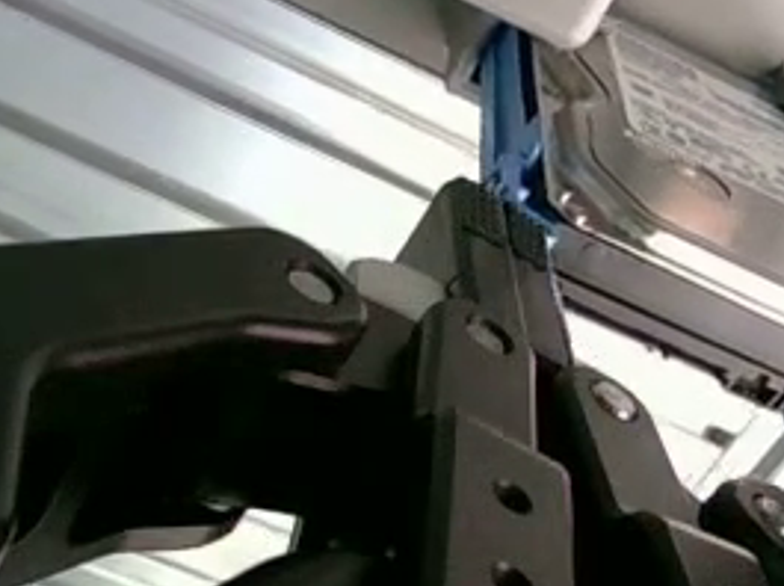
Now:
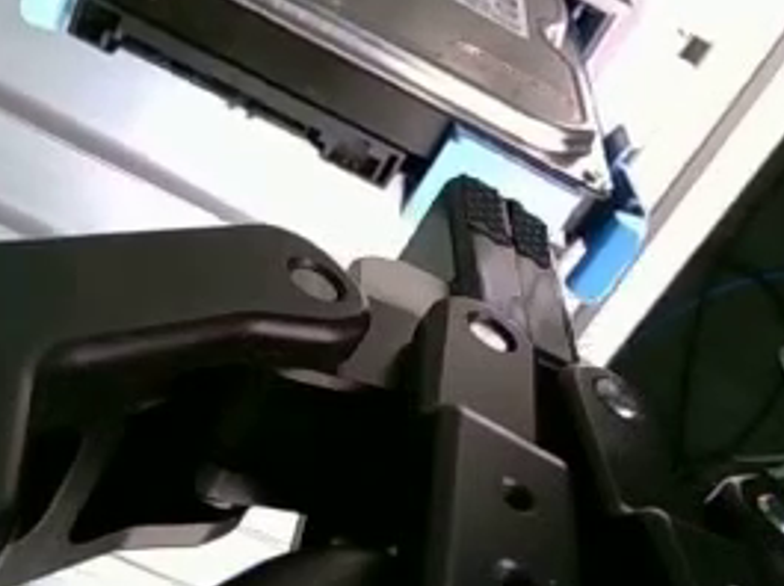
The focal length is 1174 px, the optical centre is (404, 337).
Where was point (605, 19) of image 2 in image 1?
out of view
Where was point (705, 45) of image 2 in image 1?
out of view
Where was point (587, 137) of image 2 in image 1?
out of view
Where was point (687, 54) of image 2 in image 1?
out of view
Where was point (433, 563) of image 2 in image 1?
on the gripper
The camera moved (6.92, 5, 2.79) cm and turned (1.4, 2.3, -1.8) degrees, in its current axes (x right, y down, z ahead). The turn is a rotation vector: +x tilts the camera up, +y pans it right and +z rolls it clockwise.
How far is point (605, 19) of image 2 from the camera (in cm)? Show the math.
In image 1: out of view, so can't triangulate
Depth ≈ 30.6 cm
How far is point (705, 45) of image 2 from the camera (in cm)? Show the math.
In image 1: out of view, so can't triangulate
Depth ≈ 35.5 cm
